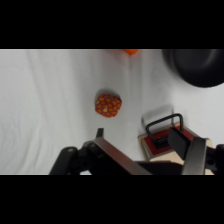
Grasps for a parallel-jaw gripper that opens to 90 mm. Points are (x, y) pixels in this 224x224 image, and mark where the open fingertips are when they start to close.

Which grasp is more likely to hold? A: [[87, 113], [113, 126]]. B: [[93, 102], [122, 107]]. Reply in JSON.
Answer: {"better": "B", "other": "misses"}

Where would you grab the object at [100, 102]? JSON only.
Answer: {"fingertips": [[92, 106], [125, 103]]}

